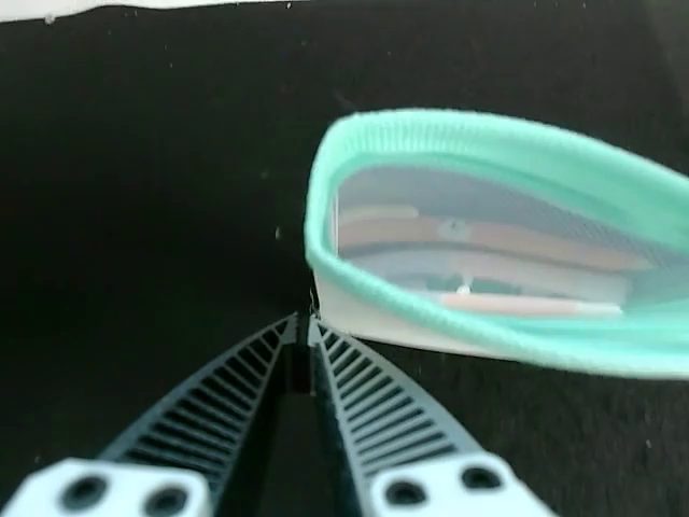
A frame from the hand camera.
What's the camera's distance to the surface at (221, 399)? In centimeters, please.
10.3
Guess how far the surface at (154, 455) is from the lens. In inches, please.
3.4
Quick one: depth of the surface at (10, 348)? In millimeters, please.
273
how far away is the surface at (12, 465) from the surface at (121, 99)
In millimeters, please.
232
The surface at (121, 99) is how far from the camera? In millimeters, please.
333
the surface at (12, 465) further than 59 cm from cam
No
